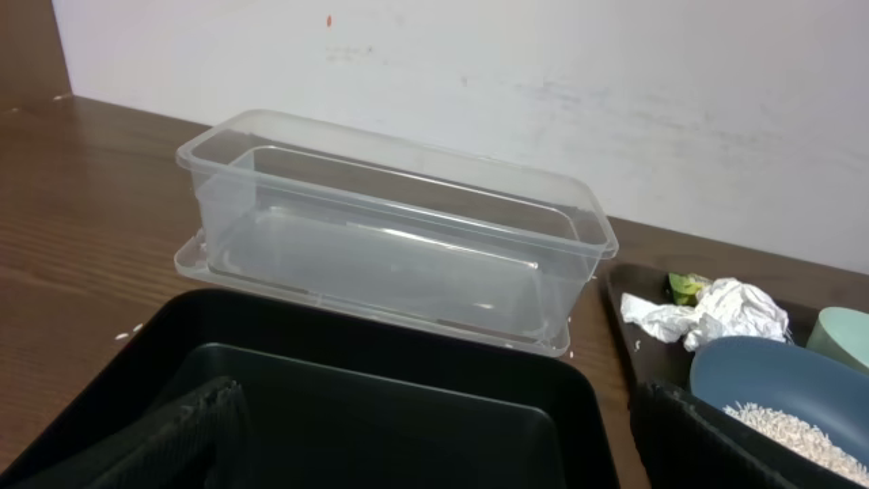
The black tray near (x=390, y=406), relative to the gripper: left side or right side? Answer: Left.
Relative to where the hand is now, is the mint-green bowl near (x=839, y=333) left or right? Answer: Right.
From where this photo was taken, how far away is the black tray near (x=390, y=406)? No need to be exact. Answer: Approx. 0.28 m.
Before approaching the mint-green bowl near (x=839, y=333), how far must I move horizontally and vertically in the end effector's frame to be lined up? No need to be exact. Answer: Right by 0.35 m; down by 0.16 m.
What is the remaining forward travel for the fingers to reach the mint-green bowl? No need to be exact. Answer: Approx. 0.23 m.
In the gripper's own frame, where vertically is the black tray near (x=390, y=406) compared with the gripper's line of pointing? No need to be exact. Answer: Down by 0.14 m.
